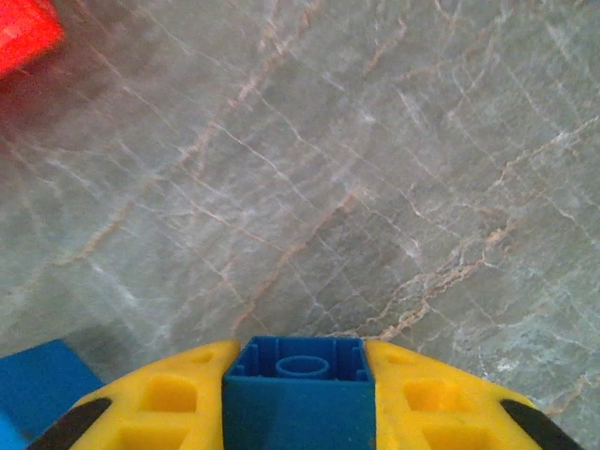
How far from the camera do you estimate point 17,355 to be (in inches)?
4.19

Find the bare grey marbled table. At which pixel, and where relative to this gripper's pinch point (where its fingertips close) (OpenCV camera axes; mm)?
(375, 168), offset (22, -52, 19)

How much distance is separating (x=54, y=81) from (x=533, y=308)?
17.2 cm

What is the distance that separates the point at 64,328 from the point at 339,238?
3.82 inches

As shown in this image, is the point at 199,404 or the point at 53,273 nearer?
the point at 199,404

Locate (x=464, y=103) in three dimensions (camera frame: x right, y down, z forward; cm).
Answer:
(4.9, -3.6, 11.0)

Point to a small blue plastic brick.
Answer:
[300,373]

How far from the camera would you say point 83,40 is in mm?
126

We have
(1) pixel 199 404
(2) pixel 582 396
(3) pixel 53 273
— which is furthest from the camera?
(3) pixel 53 273

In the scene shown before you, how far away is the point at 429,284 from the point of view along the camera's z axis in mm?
109

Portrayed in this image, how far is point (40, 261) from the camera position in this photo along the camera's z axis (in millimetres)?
124

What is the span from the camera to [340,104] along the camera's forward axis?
11.5 cm

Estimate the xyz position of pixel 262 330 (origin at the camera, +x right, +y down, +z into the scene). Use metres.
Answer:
(-0.013, 0.034, 0.114)

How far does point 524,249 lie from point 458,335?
3.1 cm

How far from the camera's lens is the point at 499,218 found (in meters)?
0.107

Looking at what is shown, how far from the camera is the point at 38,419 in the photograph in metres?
0.095

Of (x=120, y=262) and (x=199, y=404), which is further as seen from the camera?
(x=120, y=262)

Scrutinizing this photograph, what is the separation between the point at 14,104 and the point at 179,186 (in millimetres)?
69

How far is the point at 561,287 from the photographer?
0.342 ft
